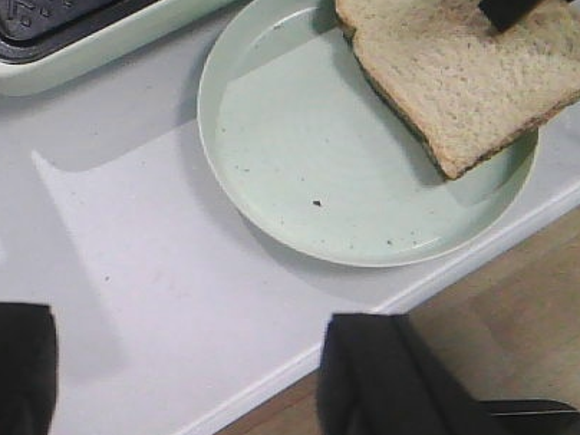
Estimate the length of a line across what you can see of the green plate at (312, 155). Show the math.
Physical span ≈ 17.8 cm
Edges: (222, 35), (469, 240)
Apparent span = √((469 - 222)² + (240 - 35)²) = 321 px
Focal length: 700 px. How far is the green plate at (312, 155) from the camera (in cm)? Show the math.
Distance = focal length · physical span / apparent span = 700 · 17.8 / 321 = 38.8 cm
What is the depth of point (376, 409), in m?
0.088
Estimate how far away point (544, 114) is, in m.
0.370
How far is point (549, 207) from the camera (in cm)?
38.7
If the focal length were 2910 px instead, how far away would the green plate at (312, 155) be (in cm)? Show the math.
Distance = focal length · physical span / apparent span = 2910 · 17.8 / 321 = 161.4 cm
